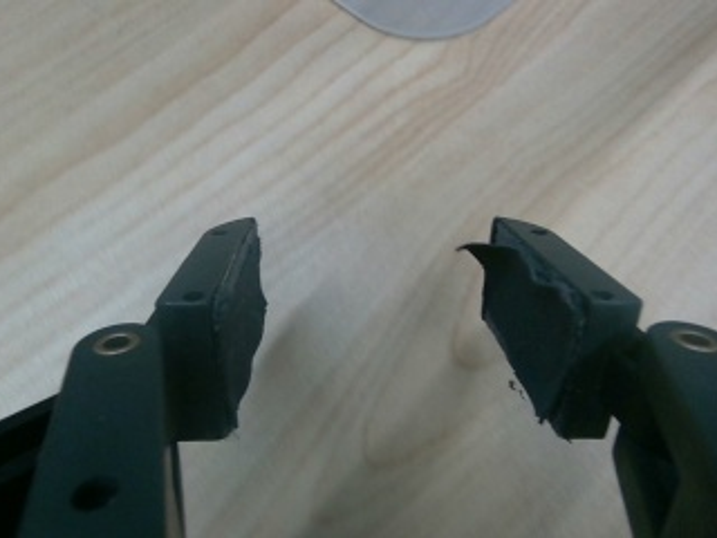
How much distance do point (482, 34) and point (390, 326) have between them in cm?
9.9

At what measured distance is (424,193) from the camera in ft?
0.435

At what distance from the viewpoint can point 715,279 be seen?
123 mm

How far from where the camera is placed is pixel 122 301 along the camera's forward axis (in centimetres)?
12.2

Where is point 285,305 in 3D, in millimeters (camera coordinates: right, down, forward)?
(-18, 9, 121)

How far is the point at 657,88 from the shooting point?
0.477 feet

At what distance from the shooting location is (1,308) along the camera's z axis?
12.2 cm

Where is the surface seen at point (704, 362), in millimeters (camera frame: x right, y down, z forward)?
(47, 13, 67)

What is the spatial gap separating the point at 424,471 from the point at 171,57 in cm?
14.2

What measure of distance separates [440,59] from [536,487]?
0.395 ft

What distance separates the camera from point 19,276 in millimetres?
125

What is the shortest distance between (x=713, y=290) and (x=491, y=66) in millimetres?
86

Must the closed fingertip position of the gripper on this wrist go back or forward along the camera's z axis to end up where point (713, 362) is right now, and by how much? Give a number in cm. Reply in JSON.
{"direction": "back", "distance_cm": 4.5}

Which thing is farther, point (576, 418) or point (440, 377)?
point (440, 377)

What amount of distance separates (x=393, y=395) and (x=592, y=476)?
46mm

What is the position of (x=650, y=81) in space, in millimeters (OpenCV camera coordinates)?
(86, -55, 146)

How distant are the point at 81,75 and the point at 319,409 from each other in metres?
0.128

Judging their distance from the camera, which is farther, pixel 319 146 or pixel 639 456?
pixel 319 146

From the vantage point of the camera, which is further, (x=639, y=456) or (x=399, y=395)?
(x=399, y=395)

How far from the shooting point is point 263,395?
113 millimetres

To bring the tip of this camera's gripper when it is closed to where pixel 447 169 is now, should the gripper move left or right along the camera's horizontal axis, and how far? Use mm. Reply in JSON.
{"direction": "right", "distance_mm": 19}

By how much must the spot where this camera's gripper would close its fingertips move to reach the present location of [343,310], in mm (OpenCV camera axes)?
(-9, 8, 9)

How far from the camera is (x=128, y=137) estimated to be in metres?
0.141

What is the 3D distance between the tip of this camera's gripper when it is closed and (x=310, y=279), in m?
0.022

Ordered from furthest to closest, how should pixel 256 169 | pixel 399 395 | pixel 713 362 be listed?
pixel 256 169
pixel 399 395
pixel 713 362

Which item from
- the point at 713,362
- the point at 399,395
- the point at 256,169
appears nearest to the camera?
the point at 713,362

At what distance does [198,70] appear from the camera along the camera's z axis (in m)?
0.150
